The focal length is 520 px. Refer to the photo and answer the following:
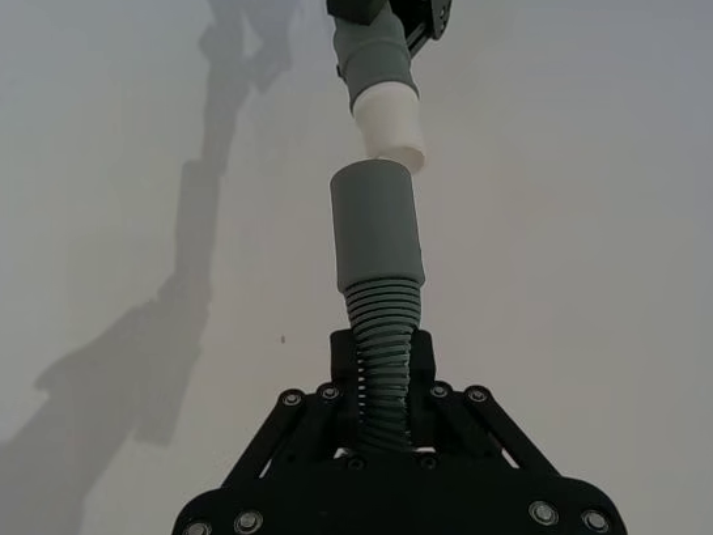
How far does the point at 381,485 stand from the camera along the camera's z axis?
0.368 feet

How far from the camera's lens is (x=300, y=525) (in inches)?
4.02

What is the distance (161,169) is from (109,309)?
0.216 feet

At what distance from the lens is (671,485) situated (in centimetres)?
39.8

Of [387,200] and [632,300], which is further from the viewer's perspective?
[632,300]

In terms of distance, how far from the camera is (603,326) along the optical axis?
0.442 metres

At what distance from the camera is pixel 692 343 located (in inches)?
17.33

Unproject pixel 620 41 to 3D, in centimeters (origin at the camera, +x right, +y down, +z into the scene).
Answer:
(29.1, -25.0, 56.5)

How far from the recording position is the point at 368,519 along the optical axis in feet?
0.340

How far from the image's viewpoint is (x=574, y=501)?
109 mm

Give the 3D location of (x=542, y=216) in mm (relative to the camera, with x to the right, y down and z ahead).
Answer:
(178, -49, 492)

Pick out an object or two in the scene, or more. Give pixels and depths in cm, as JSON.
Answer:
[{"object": "hollow cuff", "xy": [378, 223], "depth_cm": 16.7}]

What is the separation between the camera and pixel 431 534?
10.1 cm

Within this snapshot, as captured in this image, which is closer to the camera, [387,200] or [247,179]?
[387,200]

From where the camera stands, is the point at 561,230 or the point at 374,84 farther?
the point at 561,230

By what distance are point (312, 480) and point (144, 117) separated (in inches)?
6.97

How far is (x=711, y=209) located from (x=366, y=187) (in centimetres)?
46.7

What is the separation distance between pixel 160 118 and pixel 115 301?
0.084 metres
